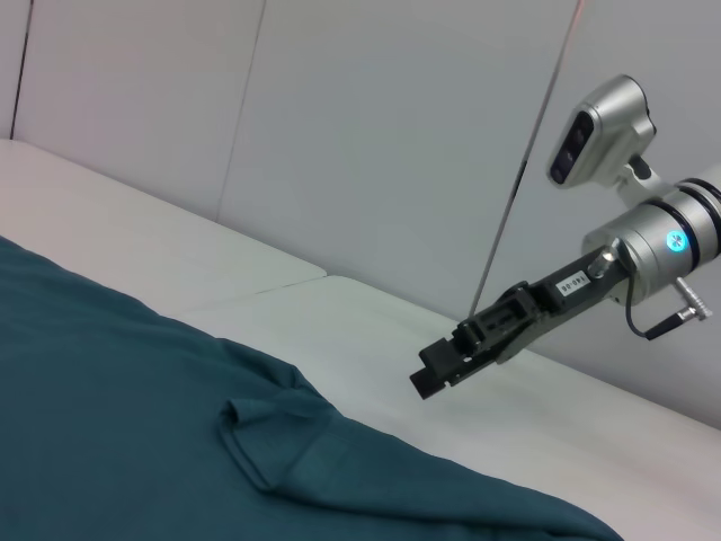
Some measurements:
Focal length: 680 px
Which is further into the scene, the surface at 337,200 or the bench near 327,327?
The surface at 337,200.
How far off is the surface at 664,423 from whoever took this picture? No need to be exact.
705 millimetres.
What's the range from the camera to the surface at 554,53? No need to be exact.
774 millimetres.
